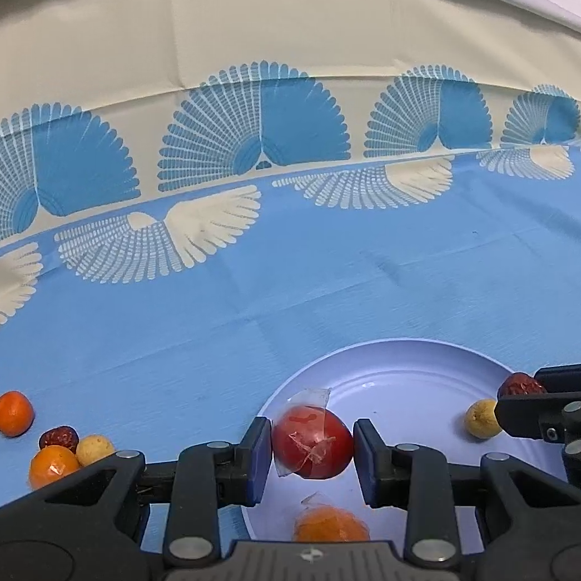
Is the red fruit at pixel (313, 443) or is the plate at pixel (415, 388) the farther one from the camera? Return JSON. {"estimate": "plate"}
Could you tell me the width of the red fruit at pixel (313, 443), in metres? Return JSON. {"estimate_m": 0.031}
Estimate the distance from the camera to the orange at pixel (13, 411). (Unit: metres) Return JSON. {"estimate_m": 0.265}
